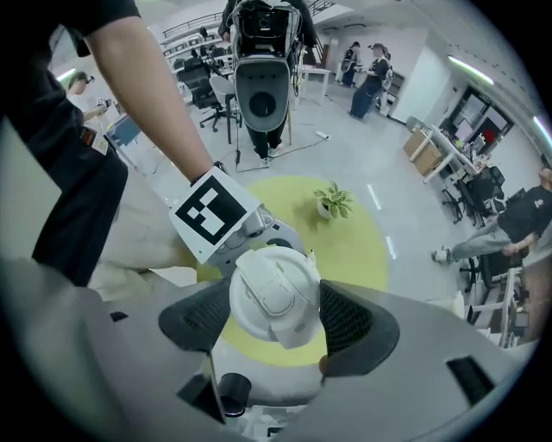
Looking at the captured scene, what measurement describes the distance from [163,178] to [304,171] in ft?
5.707

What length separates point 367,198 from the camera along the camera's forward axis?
1.189 metres

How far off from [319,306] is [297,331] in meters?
0.032

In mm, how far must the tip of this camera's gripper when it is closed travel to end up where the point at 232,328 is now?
260

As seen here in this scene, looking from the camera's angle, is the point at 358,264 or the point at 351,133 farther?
the point at 351,133

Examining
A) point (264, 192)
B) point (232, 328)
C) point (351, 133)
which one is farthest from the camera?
point (351, 133)

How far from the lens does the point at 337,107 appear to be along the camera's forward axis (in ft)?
6.961

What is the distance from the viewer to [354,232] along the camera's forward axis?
1.076 ft

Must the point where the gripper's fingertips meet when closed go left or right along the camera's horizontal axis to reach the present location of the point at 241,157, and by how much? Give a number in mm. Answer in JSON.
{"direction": "left", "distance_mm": 408}

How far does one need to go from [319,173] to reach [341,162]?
1.203ft

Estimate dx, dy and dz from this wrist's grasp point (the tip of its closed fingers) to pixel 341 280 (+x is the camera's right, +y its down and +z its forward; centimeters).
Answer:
(16.7, 10.1, 17.3)

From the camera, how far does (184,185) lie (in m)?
1.241

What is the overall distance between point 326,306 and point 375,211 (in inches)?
56.61

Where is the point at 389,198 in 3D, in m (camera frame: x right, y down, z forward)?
(1.286, -0.208, 1.195)

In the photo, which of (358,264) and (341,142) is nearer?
(358,264)

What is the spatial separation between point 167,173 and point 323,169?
1.911 metres

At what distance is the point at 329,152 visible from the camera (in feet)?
4.778

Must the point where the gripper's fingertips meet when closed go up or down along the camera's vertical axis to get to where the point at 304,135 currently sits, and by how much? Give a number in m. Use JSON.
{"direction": "up", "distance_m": 1.163}

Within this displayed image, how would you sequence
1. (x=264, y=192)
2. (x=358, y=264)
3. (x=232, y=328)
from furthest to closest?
(x=264, y=192) > (x=358, y=264) > (x=232, y=328)

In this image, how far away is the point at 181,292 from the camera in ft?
0.202

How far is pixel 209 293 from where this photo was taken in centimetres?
7.0

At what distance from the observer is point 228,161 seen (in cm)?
137.6

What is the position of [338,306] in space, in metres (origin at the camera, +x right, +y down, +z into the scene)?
(0.039, 0.057, 0.067)

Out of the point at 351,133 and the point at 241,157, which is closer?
the point at 241,157

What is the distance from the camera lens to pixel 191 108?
2017 millimetres

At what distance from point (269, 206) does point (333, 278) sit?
25.0cm

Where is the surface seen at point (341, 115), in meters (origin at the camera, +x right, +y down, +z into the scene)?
(1.237, -1.959, 1.952)
